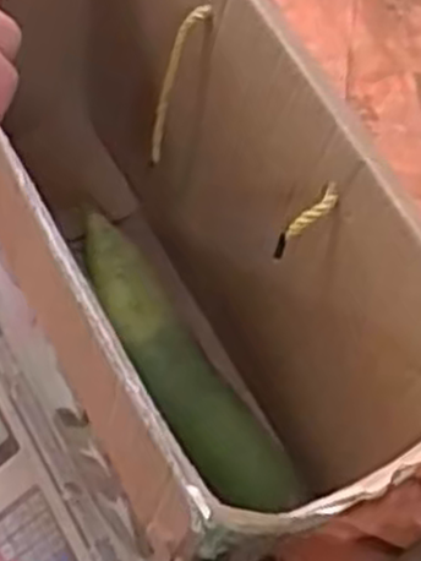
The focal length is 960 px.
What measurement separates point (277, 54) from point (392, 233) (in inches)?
4.06

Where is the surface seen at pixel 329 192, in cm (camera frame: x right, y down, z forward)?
(5.5, -4.1, 45.7)

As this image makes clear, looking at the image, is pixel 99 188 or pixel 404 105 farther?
pixel 404 105

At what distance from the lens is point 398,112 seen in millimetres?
948

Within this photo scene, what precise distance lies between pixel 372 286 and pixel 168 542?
15.8cm

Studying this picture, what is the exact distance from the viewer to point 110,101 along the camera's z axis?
2.032 ft

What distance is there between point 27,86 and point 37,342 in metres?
0.17

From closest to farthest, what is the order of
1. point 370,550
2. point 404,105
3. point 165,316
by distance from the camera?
point 165,316, point 370,550, point 404,105

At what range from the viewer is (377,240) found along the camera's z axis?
1.453 ft

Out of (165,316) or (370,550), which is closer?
(165,316)

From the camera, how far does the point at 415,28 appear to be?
98.6cm

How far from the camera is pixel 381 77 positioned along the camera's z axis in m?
0.95

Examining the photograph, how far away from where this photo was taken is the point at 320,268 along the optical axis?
1.664 ft

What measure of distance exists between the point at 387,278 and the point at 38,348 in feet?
0.86

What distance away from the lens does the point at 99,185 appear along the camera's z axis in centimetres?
68.6

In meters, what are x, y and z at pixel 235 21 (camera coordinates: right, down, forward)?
(0.012, -0.129, 0.484)

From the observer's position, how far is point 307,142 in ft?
1.52

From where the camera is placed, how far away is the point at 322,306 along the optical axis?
0.52 metres

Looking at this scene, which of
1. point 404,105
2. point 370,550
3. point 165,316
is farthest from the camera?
point 404,105

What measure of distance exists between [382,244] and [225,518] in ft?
0.51

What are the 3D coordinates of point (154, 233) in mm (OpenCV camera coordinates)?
(-41, -34, 697)

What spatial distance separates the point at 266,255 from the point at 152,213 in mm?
139
